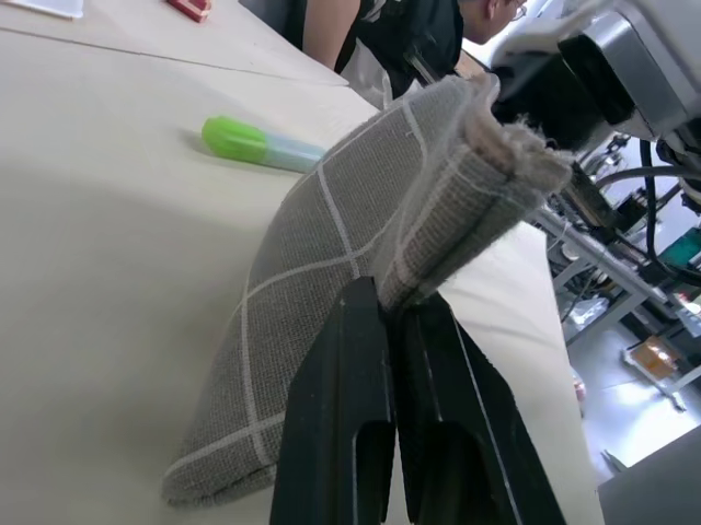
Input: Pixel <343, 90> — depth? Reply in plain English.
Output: Maybe 59.4 cm.
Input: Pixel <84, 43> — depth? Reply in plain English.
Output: Maybe 25.1 cm.
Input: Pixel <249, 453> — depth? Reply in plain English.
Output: Maybe 9.7 cm.
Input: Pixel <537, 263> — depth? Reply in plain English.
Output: Maybe 48.6 cm.
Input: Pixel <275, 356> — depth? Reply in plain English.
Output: Maybe 10.9 cm.
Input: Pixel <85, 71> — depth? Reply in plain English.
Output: Maybe 23.0 cm.
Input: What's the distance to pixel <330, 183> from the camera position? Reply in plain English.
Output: I'd estimate 14.1 cm.
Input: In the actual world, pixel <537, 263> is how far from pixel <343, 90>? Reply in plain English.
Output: roughly 34.3 cm
